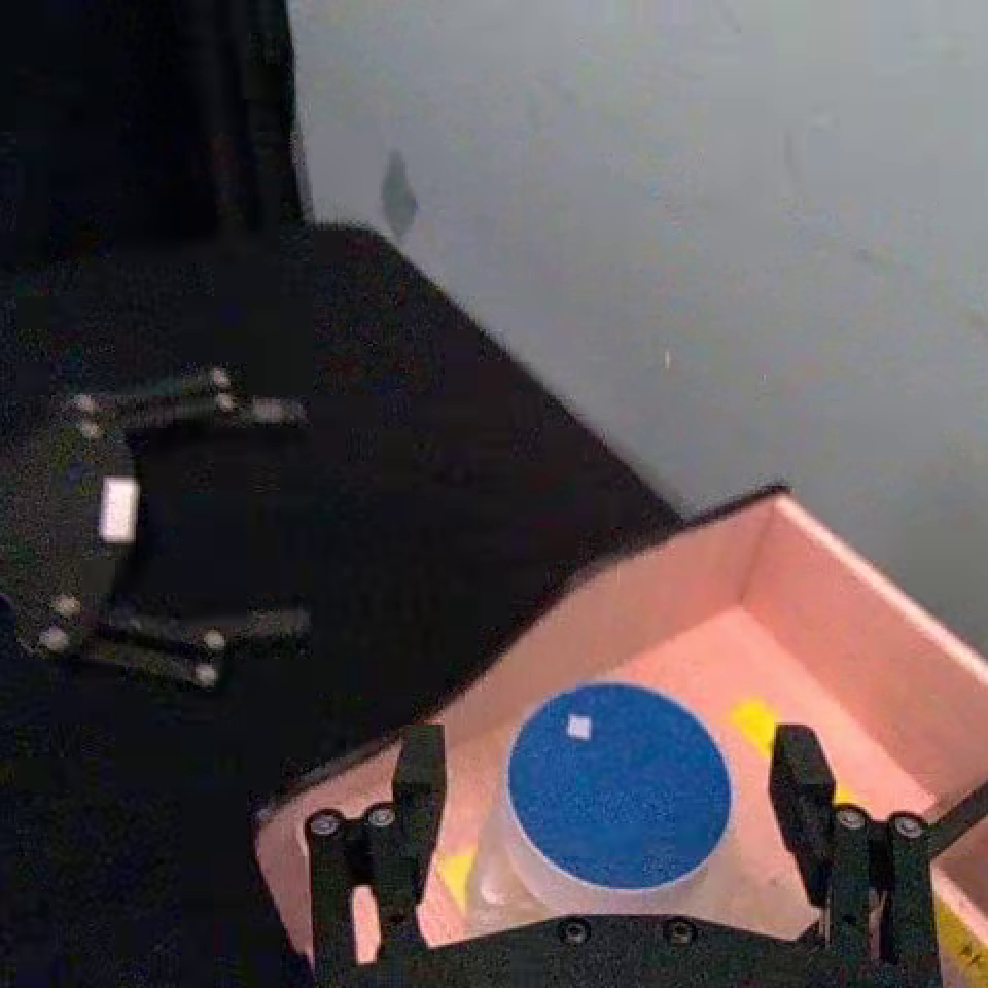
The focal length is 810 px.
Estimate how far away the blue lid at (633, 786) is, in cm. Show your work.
Physical size: about 5.1 cm
Endpoints: (507, 786), (729, 786)
Apparent size = 729 - 507 = 222 px
Distance = focal length * physical size / apparent size = 810 * 5.1 / 222 = 18.6 cm
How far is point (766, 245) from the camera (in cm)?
36.1
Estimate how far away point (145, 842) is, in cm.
30.1
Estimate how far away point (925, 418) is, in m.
0.325
